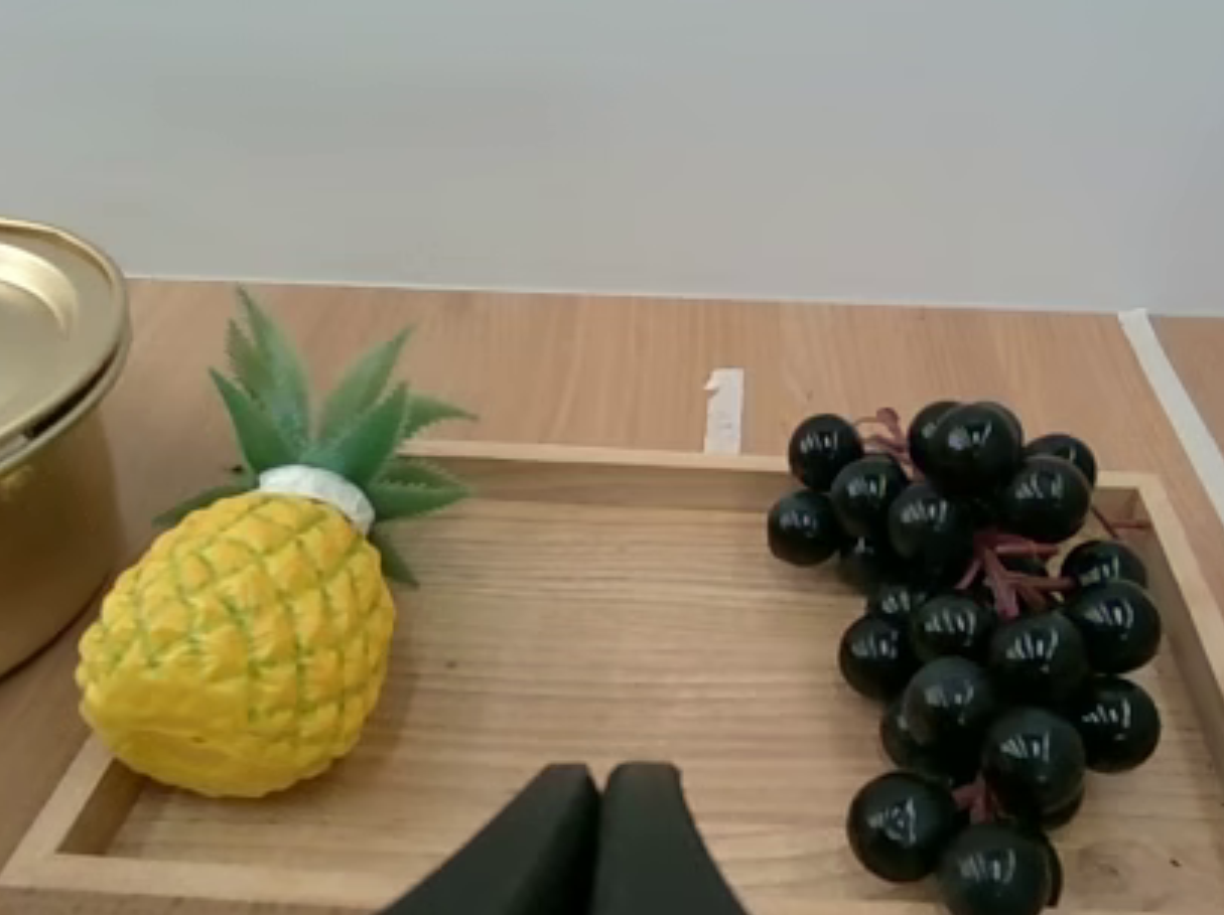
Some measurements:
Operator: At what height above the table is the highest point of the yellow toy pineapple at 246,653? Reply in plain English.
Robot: Its top is 6.7cm up.
